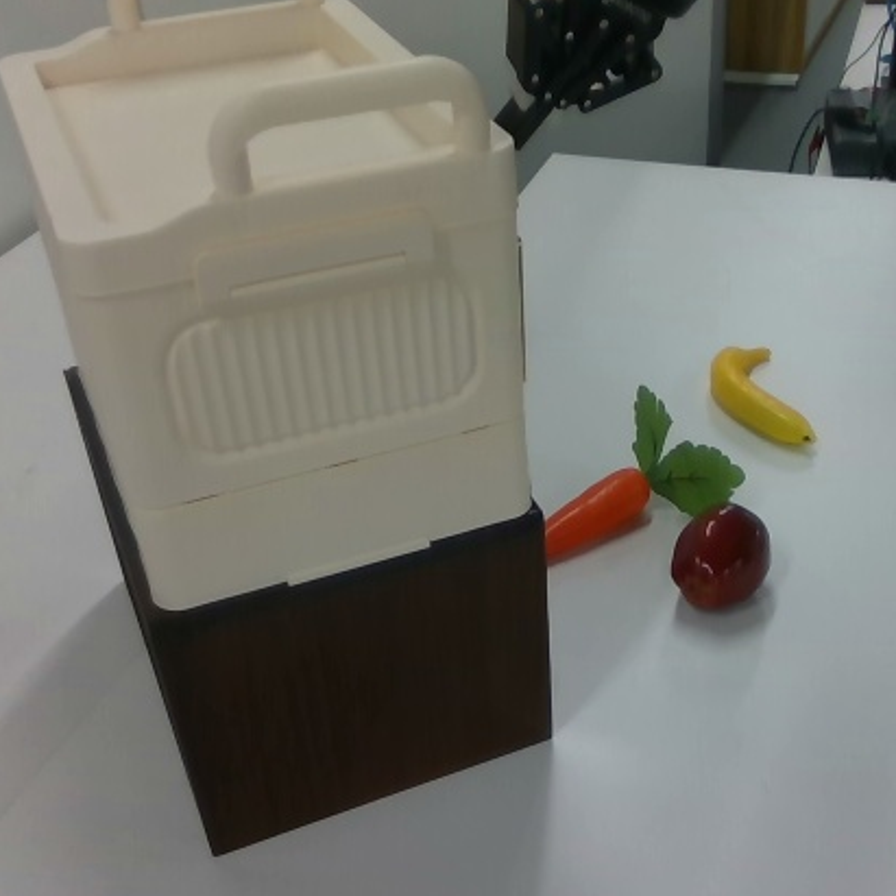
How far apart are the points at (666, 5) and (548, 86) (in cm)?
9.1
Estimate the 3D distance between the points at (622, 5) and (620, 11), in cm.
0.5
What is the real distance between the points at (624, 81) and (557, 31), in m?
0.067
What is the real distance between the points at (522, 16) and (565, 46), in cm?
4.0
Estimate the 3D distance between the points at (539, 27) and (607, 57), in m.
0.056
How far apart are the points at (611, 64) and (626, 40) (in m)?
0.020
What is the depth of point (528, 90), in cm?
83.4
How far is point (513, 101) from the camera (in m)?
0.846
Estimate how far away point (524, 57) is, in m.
0.801
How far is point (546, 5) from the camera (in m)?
0.784
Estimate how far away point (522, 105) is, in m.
0.842
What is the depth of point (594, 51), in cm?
82.2
